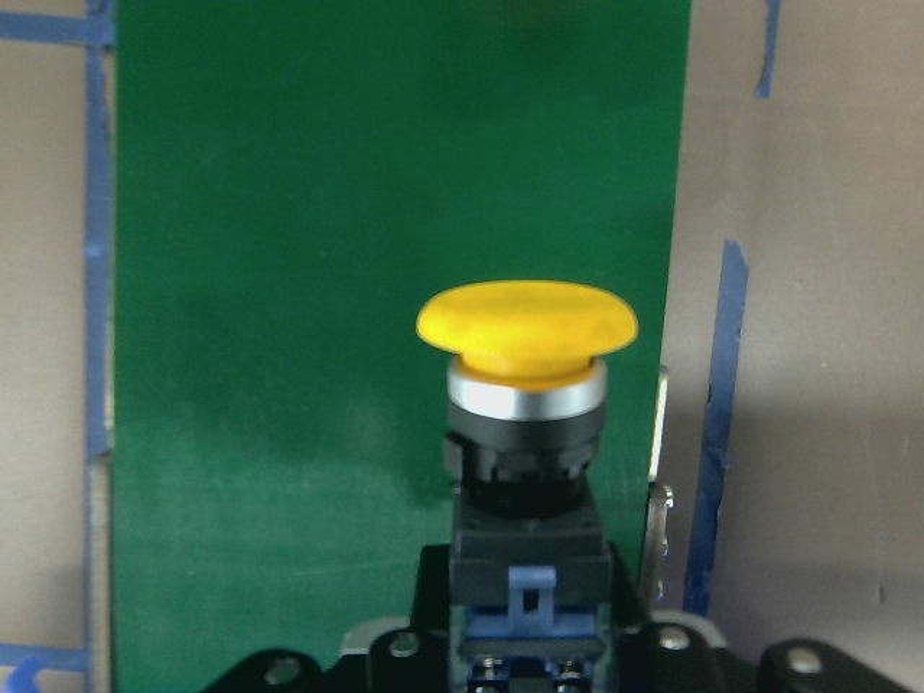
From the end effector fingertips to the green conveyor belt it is 12 cm.
